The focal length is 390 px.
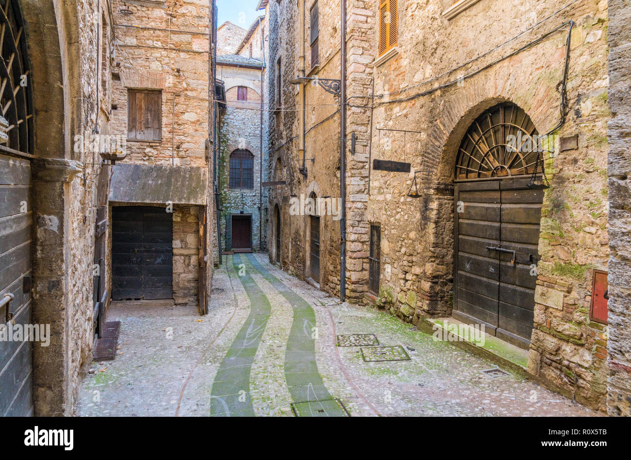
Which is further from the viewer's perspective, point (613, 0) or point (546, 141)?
point (546, 141)

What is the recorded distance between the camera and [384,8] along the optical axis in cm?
787

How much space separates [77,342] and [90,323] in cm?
122

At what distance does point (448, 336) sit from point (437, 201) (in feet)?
6.78

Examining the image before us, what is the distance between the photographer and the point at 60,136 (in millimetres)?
3189

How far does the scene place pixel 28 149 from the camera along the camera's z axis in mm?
3072

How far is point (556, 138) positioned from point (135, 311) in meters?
7.59

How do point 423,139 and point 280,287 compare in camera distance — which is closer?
point 423,139

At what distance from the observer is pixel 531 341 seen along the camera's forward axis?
439 cm

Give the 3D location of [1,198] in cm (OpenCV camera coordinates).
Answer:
(-201, -20, 252)

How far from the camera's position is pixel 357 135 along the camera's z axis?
27.7ft

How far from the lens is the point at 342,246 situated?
8.78 meters

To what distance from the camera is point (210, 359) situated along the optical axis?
5.42m

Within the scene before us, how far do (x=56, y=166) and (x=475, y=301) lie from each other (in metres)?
5.41

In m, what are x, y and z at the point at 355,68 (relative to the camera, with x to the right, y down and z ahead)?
(0.84, -3.44, 8.37)

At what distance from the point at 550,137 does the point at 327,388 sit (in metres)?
3.63

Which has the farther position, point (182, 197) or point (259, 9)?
point (259, 9)

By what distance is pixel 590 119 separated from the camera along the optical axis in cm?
369

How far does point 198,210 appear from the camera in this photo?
8125 mm

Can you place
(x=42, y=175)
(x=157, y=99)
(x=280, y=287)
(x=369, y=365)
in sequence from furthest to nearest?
(x=280, y=287) > (x=157, y=99) > (x=369, y=365) > (x=42, y=175)

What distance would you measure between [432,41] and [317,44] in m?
5.33

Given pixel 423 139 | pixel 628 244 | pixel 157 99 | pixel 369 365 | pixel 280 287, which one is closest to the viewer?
pixel 628 244

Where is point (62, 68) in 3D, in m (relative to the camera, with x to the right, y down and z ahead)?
(-2.01, -1.28, 3.13)
